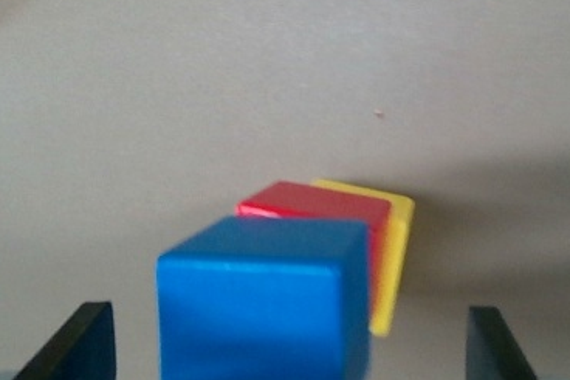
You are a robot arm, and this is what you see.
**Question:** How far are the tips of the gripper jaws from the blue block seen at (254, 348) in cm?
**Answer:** 2.9

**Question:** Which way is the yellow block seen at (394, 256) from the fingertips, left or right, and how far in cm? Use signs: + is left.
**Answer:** -3.6

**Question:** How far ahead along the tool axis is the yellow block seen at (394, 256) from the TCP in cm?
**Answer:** 8.7

